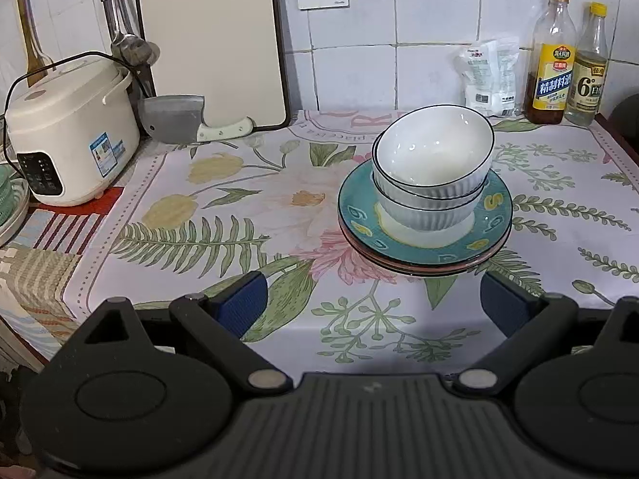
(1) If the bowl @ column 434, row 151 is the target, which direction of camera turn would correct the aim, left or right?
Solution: right
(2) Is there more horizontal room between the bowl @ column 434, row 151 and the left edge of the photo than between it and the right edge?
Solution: yes
